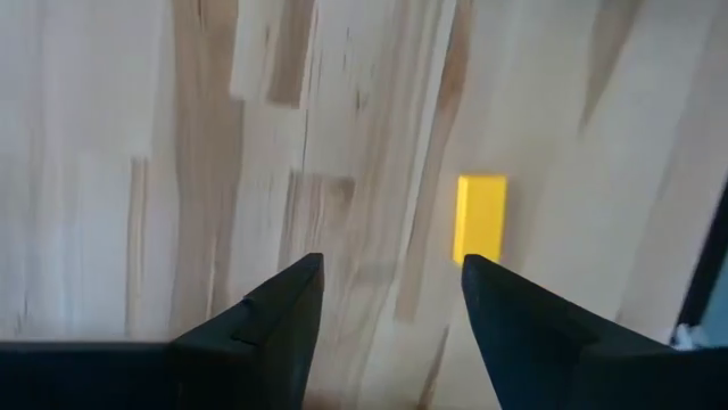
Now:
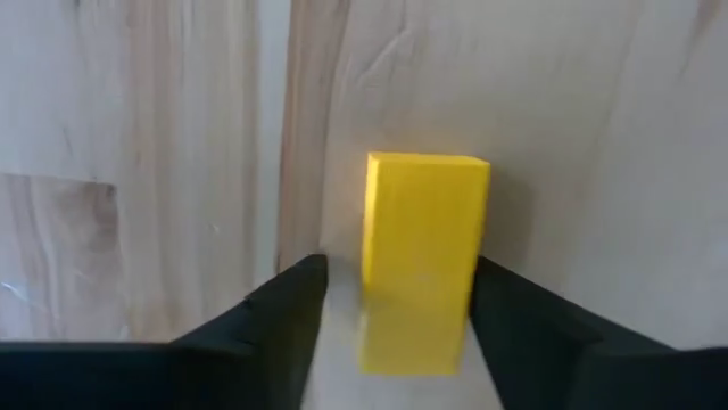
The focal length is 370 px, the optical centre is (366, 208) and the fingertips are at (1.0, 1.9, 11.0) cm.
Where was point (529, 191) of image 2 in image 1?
[521, 192]
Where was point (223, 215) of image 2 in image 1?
[395, 200]
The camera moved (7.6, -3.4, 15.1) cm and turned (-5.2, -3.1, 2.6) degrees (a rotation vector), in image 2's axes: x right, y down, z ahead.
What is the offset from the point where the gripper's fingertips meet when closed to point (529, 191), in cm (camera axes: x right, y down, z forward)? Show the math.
Match in image 1: (521, 192)
Lens distortion: small
Corrected for the turn = (521, 192) rotated by (5.2, 3.1, -2.6) degrees = (545, 150)
Parallax in y = 150 - 191 = -41 px
Pixels from centre = 150 - 208 = -58 px
Depth = (focal length × move down - pixels from centre × move ahead) / parallax = (370 × (-3.4) - (-58) × 15.1) / (-41) = (-1258 - (-875.8)) / (-41) = -382.2 / (-41) = 9.3 cm
Right of the camera = (x - centre x) × depth / focal length = (529 - 366) × 9.3 / 370 = 4.1 cm
Down from the camera = (y - centre y) × depth / focal length = (191 - 208) × 9.3 / 370 = -0.4 cm
Offset = (right, down, depth) - fingertips = (4.1, -0.4, 9.3) - (1.0, 1.9, 11.0) = (3.1, -2.3, -1.7) cm
If I closed now, would that point be between the fingertips? no
